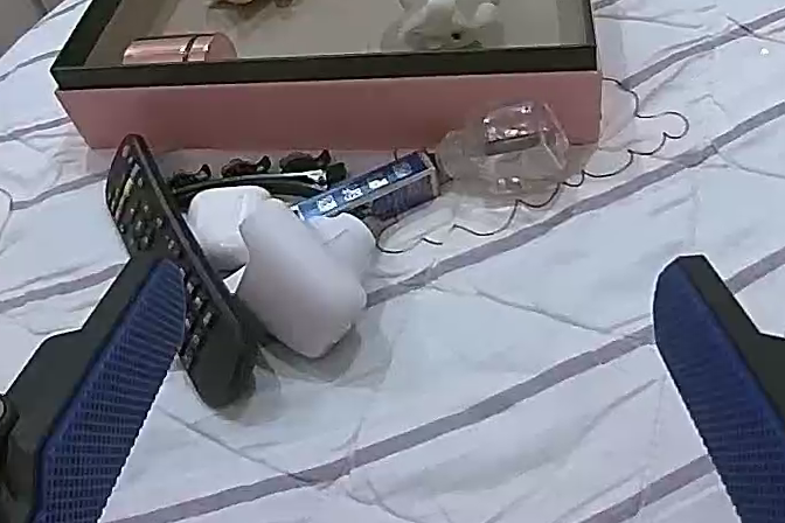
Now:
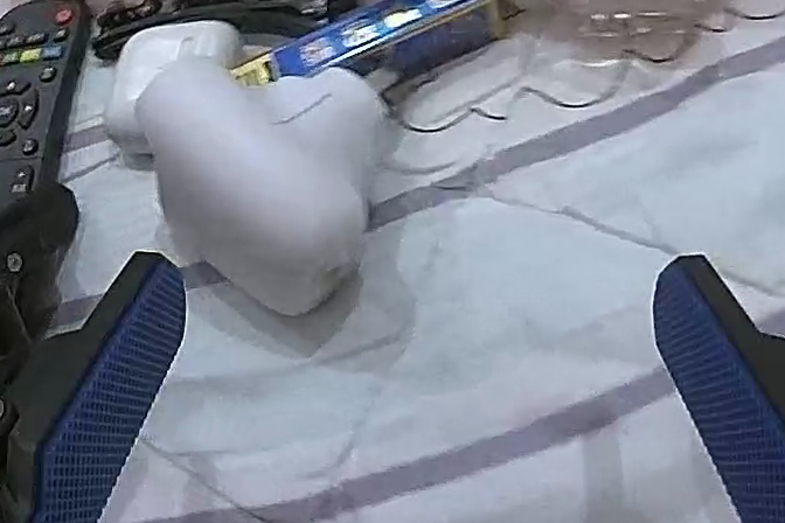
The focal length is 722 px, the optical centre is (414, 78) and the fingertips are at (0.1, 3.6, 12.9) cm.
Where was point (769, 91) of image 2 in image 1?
[605, 219]
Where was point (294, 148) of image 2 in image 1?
[325, 255]
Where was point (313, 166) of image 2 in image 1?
[339, 270]
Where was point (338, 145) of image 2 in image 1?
[351, 258]
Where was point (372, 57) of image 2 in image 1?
[360, 208]
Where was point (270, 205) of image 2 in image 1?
[313, 287]
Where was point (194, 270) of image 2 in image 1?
[257, 337]
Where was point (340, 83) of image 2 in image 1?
[351, 222]
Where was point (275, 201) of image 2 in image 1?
[315, 284]
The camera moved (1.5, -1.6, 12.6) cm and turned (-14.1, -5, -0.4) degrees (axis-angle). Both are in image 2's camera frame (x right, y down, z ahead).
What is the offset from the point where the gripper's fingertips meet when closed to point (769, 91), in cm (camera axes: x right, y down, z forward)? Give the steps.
Same point in image 1: (605, 219)
Lens distortion: too large to triangulate
Depth by eye ≈ 17.7 cm
Right of the camera ≈ 9.5 cm
Down from the camera ≈ 0.4 cm
Offset = (right, down, depth) − fingertips = (9.5, 0.4, 17.7) − (0.1, 3.6, 12.9) = (9.4, -3.2, 4.8) cm
Would closing now pinch that exact spot? no
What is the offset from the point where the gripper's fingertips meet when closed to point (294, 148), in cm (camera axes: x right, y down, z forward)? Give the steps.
Same point in image 1: (325, 255)
Lens distortion: small
With the camera's turn undone = (325, 255) rotated by (14.1, 5, 0.4) degrees = (390, 73)
Shift in x = 390 − 294 = 96 px
Pixels from centre = 390 − 414 = -24 px
Depth = (focal length × move right − pixels from centre × move ahead) / shift = (722 × 1.5 − (-24) × 12.6) / 96 = (1083 − (-302.4)) / 96 = 1385.4 / 96 = 14.4 cm
Right of the camera = (x − centre x) × depth / focal length = (294 − 414) × 14.4 / 722 = -2.4 cm
Down from the camera = (y − centre y) × depth / focal length = (148 − 78) × 14.4 / 722 = 1.4 cm
Offset = (right, down, depth) − fingertips = (-2.4, 1.4, 14.4) − (0.1, 3.6, 12.9) = (-2.5, -2.2, 1.5) cm
Would closing now pinch that exact spot? no
